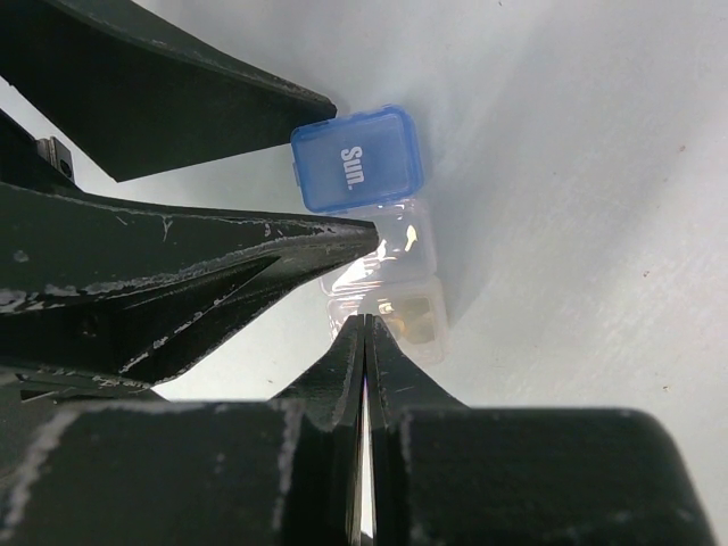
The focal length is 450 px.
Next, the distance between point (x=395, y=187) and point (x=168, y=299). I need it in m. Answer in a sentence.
The direct distance between point (x=395, y=187) and point (x=168, y=299) works out to 0.075 m.

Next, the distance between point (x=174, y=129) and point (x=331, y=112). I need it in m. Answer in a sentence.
The direct distance between point (x=174, y=129) and point (x=331, y=112) works out to 0.050 m.

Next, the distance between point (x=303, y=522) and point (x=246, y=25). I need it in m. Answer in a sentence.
The direct distance between point (x=303, y=522) and point (x=246, y=25) works out to 0.173 m.

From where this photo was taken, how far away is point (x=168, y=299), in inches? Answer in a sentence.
The camera is separated from point (x=168, y=299) by 4.5 in.

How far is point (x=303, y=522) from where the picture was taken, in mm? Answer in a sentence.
From the lens, point (x=303, y=522) is about 40 mm away.

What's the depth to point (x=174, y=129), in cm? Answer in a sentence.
The camera is separated from point (x=174, y=129) by 13.5 cm.

